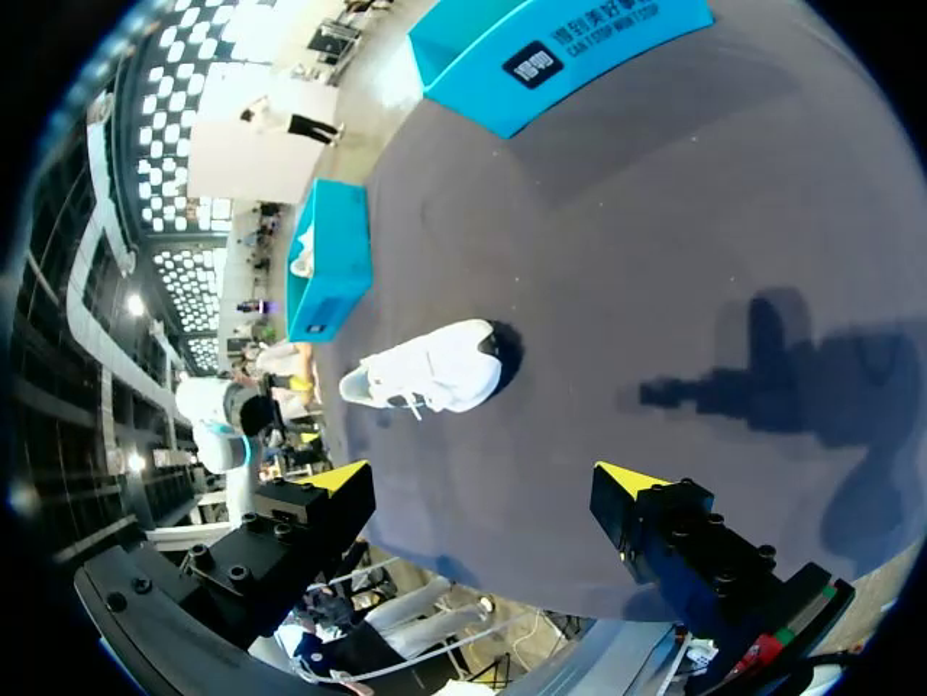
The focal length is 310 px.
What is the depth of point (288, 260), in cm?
81.3
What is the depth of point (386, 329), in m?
0.58
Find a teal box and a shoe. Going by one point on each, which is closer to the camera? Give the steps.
Teal box: at (320, 303), depth ≈ 62.9 cm
Shoe: at (449, 369), depth ≈ 34.0 cm
Compare the depths: 34.0 < 62.9
Closer: shoe
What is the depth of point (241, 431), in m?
0.40
